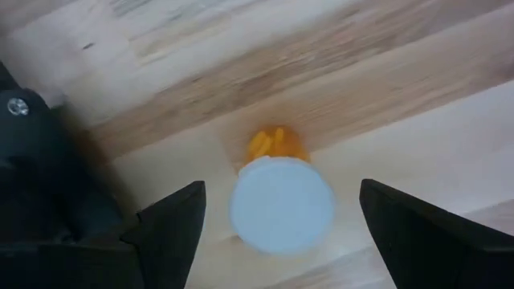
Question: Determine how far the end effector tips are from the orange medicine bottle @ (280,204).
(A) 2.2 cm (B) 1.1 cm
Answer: (B)

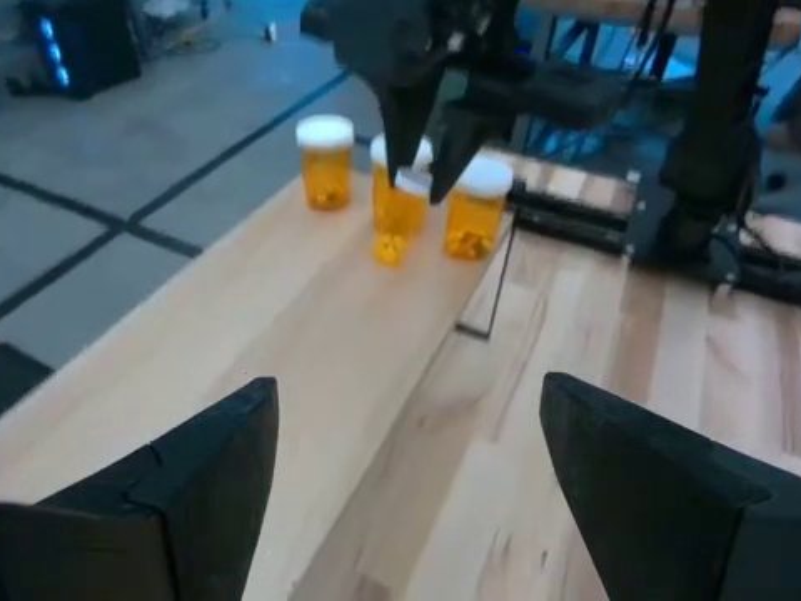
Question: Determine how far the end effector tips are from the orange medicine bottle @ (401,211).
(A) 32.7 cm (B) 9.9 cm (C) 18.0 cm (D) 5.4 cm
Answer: (A)

